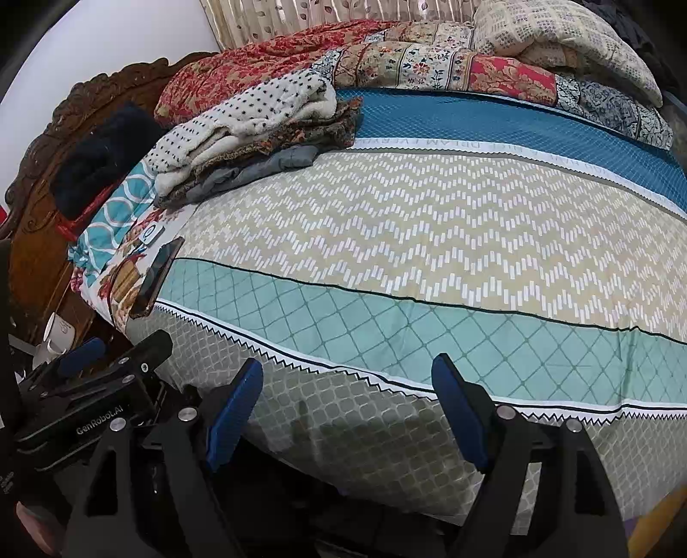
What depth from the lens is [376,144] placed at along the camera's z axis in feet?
1.34

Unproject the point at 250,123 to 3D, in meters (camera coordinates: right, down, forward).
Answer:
(-0.168, -0.300, 0.379)

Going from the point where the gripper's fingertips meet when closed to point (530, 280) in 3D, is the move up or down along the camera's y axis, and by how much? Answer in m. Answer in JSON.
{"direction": "up", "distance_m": 0.047}

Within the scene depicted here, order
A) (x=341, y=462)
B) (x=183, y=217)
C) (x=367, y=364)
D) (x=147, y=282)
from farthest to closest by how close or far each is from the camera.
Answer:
1. (x=183, y=217)
2. (x=147, y=282)
3. (x=367, y=364)
4. (x=341, y=462)

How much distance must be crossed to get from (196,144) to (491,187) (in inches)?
20.28

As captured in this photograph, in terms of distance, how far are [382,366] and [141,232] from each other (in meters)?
0.65

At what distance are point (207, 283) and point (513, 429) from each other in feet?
1.13

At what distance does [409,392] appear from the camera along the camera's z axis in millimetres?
181

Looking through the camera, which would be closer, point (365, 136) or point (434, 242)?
point (434, 242)

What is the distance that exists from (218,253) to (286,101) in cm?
29.3

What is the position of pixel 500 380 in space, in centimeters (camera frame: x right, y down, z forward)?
(11.9, 6.8, 16.9)

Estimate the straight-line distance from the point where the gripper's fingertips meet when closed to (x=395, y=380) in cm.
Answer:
7.9

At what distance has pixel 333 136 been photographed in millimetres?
401

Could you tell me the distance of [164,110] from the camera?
662mm

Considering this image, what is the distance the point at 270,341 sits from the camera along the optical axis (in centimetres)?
24.5

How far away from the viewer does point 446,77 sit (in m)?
0.44

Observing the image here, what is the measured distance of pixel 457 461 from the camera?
139 millimetres

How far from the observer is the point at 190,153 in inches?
16.00

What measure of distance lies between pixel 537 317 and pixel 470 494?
15.3 centimetres

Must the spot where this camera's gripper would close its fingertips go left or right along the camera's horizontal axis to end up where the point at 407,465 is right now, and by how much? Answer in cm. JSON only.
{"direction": "right", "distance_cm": 4.2}

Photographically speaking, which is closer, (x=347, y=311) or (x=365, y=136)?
(x=347, y=311)

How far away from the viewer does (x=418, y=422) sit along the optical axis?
15.6cm

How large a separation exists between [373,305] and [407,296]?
3.2 cm

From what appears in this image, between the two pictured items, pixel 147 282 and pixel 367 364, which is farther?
pixel 147 282

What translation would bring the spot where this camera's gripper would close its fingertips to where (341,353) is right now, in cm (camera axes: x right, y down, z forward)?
(-0.3, 1.6, 9.4)

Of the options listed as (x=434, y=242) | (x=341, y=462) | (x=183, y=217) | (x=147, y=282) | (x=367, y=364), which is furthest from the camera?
(x=183, y=217)

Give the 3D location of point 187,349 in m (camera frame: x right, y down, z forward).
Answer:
(-0.176, 0.065, 0.255)
